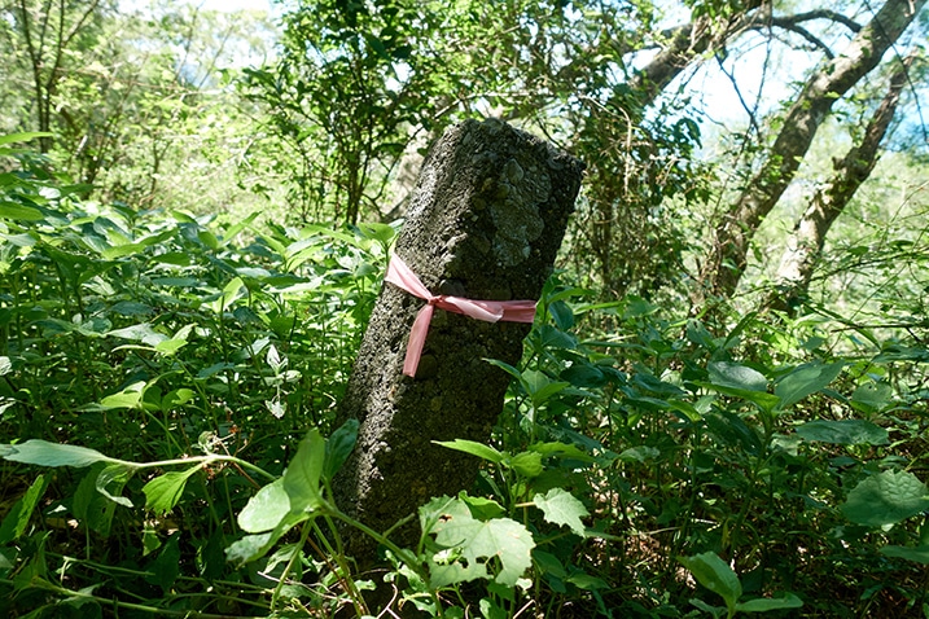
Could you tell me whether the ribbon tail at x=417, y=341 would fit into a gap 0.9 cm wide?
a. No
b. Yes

a. No

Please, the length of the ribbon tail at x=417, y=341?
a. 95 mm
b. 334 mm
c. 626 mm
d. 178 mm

a. 95 mm

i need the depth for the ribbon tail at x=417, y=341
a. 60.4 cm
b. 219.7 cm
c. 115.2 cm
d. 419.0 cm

c. 115.2 cm

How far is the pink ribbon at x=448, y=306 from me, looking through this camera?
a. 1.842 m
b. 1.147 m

b. 1.147 m

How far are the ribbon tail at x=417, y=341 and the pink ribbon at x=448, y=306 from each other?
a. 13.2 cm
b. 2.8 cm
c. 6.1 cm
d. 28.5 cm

c. 6.1 cm

